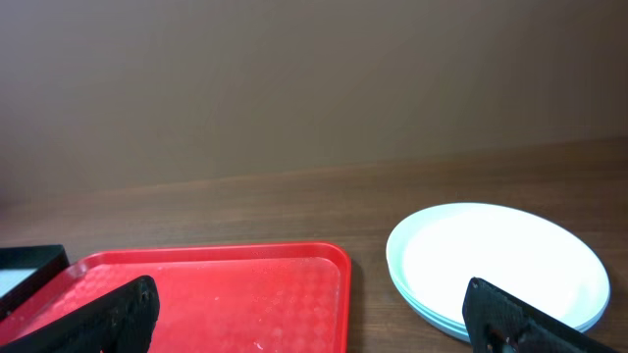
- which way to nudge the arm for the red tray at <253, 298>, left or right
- left
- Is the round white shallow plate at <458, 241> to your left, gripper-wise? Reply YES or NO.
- NO
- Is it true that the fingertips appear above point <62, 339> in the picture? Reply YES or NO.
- YES.
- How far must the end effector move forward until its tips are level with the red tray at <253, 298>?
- Approximately 187 mm.
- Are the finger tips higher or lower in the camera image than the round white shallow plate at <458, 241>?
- In the camera image, the finger tips appear lower than the round white shallow plate at <458, 241>.
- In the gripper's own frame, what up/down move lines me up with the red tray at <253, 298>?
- The gripper's vertical error to the red tray at <253, 298>, expressed in its own frame, is 195 mm down.
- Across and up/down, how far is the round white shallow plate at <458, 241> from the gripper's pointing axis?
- It's 167 mm to the right and 147 mm down.
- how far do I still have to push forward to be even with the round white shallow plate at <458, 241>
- 227 mm ahead.
